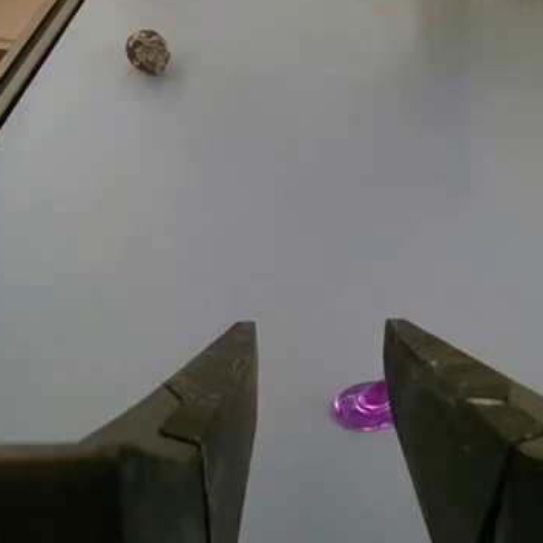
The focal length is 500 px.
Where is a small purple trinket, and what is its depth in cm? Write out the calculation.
Pixel: (365, 405)
Opposite edges: (356, 384), (365, 432)
Apparent size = √((365 - 356)² + (432 - 384)²) = 49 px
True size ≈ 1.4 cm
Distance = focal length × true size / apparent size = 500 × 1.4 / 49 = 14.3 cm
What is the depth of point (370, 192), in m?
0.202
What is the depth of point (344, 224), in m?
0.193
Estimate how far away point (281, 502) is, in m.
0.136
